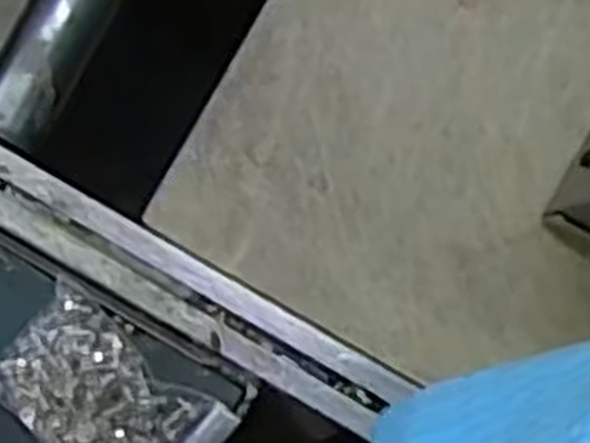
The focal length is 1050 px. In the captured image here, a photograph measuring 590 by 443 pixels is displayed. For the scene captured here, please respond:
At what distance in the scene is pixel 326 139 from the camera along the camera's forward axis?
0.602 metres

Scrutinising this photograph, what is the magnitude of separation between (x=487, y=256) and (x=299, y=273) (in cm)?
10.3

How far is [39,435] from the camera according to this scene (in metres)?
0.539

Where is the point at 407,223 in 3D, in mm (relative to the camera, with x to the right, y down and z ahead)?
(61, 2, 603)

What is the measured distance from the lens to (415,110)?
1.987 ft

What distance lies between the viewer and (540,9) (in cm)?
61.4

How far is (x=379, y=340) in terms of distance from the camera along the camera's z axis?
0.598 m

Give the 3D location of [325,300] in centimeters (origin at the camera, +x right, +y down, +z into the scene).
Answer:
(1.6, 4.5, 59.6)

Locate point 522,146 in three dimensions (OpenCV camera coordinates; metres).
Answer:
(0.122, -0.039, 0.609)

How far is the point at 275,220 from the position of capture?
596 mm

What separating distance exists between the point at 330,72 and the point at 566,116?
130mm

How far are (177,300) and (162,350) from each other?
0.042 m

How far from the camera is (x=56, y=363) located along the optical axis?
540 millimetres

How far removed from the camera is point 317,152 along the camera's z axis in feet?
1.973

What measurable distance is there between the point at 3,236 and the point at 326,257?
18.3 centimetres

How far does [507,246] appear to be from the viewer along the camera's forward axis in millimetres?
603

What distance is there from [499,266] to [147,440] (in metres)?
0.216

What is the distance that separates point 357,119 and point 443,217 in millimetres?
72
